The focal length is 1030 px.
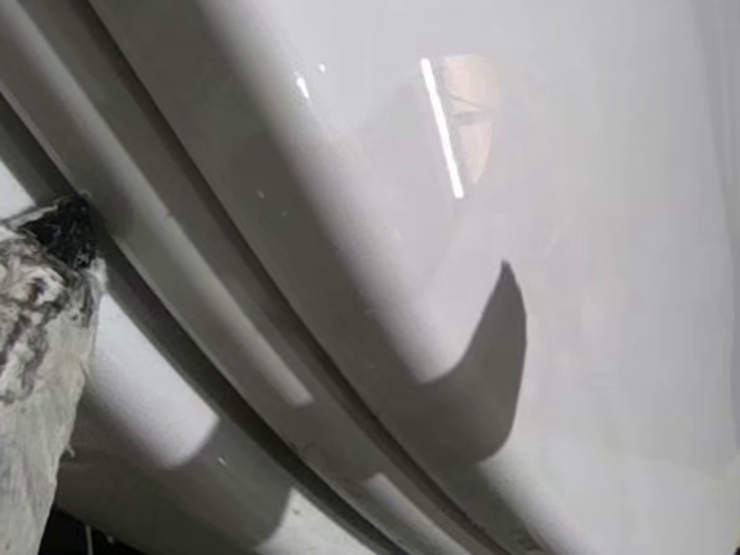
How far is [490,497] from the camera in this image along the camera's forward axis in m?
0.162

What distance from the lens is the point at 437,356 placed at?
13.7 cm

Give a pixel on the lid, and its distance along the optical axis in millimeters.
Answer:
(391, 105), 126 millimeters

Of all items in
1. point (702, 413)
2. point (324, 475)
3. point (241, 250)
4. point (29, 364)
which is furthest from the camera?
point (702, 413)

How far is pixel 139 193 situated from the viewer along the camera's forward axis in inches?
4.63

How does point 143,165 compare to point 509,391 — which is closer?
point 143,165

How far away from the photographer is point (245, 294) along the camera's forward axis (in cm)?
12.8

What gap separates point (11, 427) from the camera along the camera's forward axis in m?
0.096

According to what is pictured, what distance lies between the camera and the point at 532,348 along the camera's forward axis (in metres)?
0.162

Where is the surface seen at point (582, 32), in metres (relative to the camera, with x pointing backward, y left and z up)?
(-0.185, -0.039, 0.044)

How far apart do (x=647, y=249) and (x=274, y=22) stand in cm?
13.3

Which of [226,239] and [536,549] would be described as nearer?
[226,239]

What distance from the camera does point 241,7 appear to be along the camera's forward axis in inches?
4.05

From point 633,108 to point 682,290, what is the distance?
5.4 centimetres

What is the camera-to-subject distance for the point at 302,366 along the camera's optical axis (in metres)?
0.137

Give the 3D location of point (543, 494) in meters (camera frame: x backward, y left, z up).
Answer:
(-0.168, -0.029, -0.036)

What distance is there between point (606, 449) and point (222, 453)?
81 mm

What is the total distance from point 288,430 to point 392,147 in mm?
46
